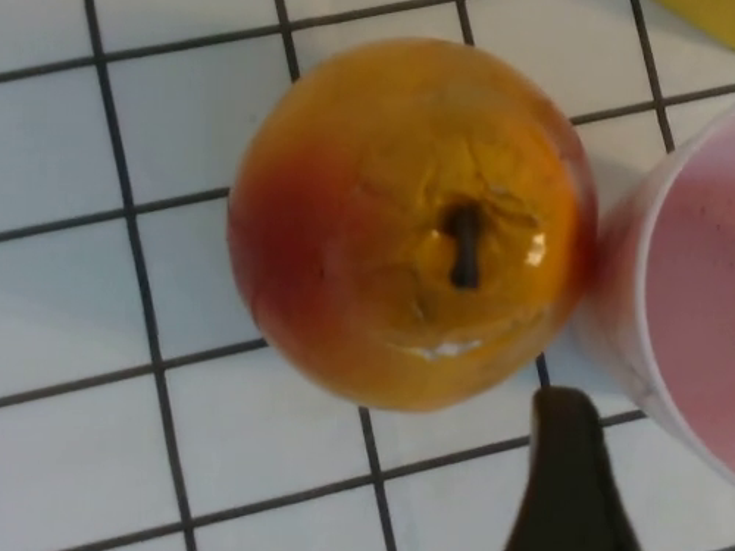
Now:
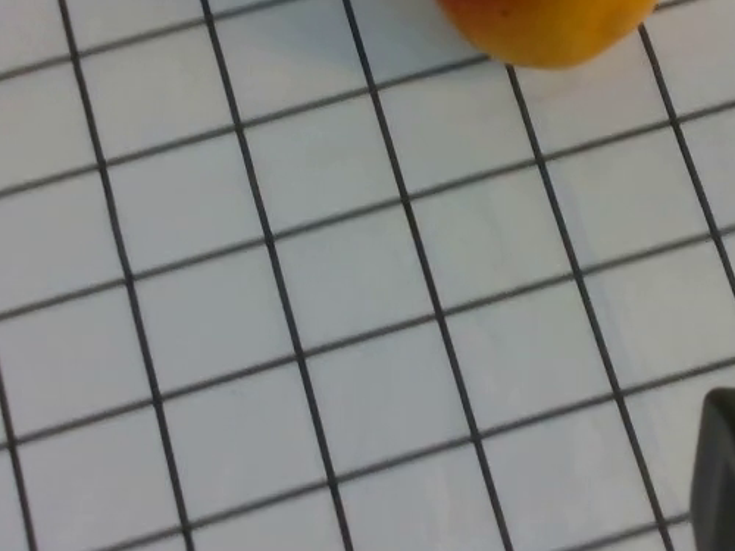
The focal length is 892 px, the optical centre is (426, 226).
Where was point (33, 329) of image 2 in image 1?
out of view
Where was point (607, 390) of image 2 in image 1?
out of view
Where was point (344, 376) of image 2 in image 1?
out of view
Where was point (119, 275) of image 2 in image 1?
out of view
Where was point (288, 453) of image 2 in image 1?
out of view
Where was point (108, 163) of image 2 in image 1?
out of view
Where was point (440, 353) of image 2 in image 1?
out of view
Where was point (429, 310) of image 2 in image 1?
out of view
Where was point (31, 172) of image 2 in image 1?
out of view
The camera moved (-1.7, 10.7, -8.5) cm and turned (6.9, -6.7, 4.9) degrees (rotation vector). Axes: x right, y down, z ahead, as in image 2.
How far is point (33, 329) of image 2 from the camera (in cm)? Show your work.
In image 1: out of view, so can't triangulate
Depth ≈ 32.8 cm
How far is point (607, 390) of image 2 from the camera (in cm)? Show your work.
In image 1: out of view, so can't triangulate
Depth ≈ 31.8 cm
